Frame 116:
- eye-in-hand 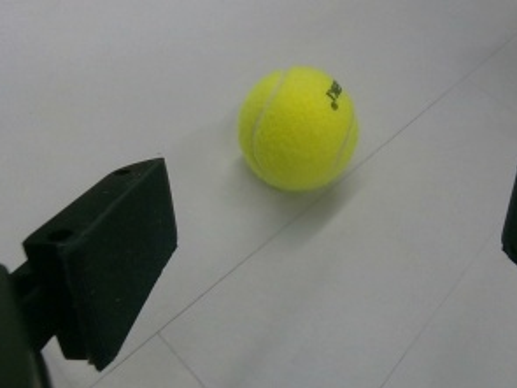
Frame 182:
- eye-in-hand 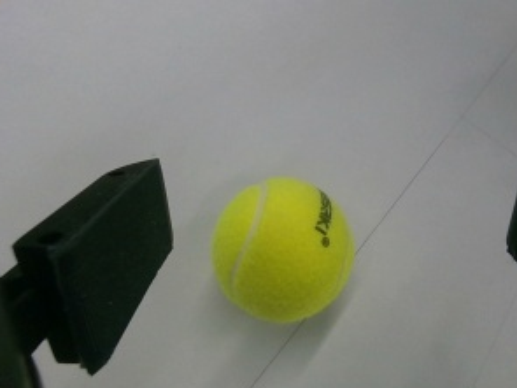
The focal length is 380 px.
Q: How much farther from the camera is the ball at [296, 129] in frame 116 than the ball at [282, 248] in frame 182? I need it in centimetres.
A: 3.1 cm.
